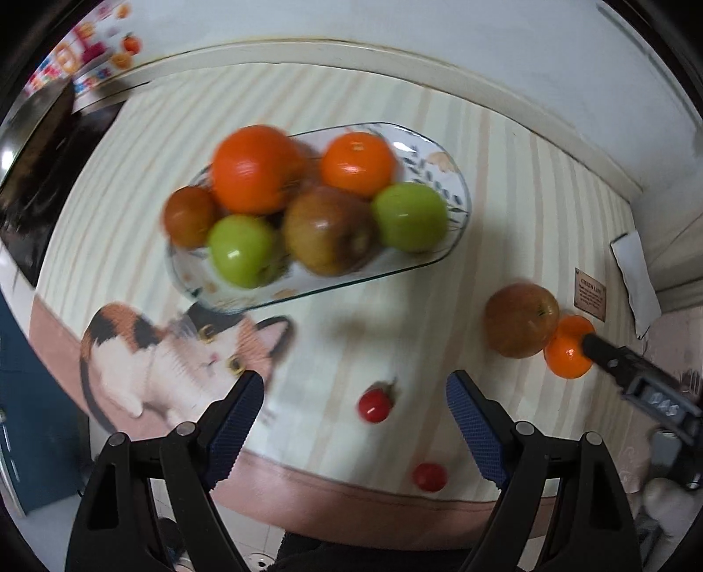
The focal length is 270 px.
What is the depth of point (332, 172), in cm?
19.3
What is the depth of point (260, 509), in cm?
18.4
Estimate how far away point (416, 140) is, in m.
0.228
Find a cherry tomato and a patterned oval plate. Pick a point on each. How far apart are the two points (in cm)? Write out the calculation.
Cherry tomato: pixel (374, 405), depth: about 18.9 cm
Patterned oval plate: pixel (457, 194), depth: about 21.9 cm
Difference in the image plane: about 19.1 cm
Depth difference = 21.9 - 18.9 = 3.0 cm
Total distance = sqrt(difference in the image plane^2 + depth difference^2) = sqrt(19.1^2 + 3.0^2) = 19.3 cm
